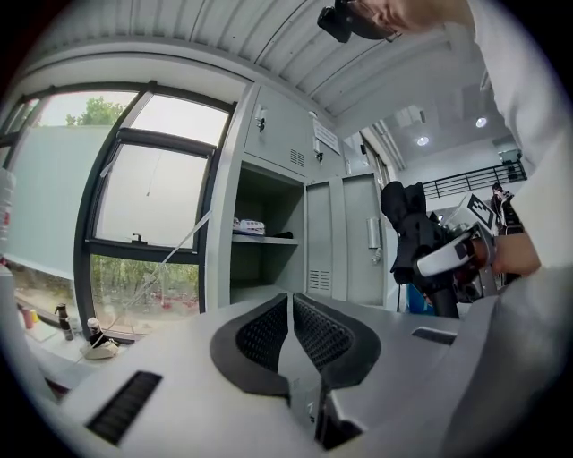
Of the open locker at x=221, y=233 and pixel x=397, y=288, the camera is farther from pixel x=397, y=288.
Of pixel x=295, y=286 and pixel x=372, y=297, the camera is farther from pixel x=295, y=286.
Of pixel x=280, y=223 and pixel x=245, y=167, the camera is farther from pixel x=280, y=223.
